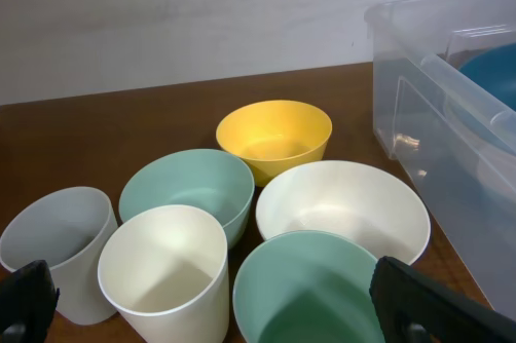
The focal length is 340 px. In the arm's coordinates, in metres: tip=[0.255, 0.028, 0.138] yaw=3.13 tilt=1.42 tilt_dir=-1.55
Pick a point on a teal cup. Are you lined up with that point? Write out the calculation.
Teal cup: at (308, 297)
Where the gripper would land if lowered straight down: below the picture
Error right in the picture ≈ 0.041 m
Error up in the picture ≈ 0.064 m
Picture right, in the arm's axes = (cos(yaw), sin(yaw)) = (cos(3.13), sin(3.13)) = (-1.000, 0.012)
Picture up, in the arm's axes = (-sin(yaw), cos(yaw)) = (-0.012, -1.000)
Move = error right × picture right + error up × picture up = 0.041 × (-1.000, 0.012) + 0.064 × (-0.012, -1.000) = (-0.042, -0.064) m
Target = tip + move = (0.255, 0.028) + (-0.042, -0.064) = (0.213, -0.036) m
Distance to move = √((-0.042)² + (-0.064)²) = 0.077 m
Lined up (within 0.02 m)? 0.077 ≥ 0.02, so no
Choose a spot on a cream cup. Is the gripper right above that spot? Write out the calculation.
Cream cup: at (162, 271)
Where the gripper would land if lowered straight down: below the picture
Error right in the picture ≈ -0.055 m
Error up in the picture ≈ 0.087 m
Picture right, in the arm's axes = (cos(yaw), sin(yaw)) = (cos(3.13), sin(3.13)) = (-1.000, 0.012)
Picture up, in the arm's axes = (-sin(yaw), cos(yaw)) = (-0.012, -1.000)
Move = error right × picture right + error up × picture up = -0.055 × (-1.000, 0.012) + 0.087 × (-0.012, -1.000) = (0.054, -0.088) m
Target = tip + move = (0.255, 0.028) + (0.054, -0.088) = (0.309, -0.060) m
Distance to move = √(0.054² + (-0.088)²) = 0.103 m
Lined up (within 0.02 m)? 0.103 ≥ 0.02, so no
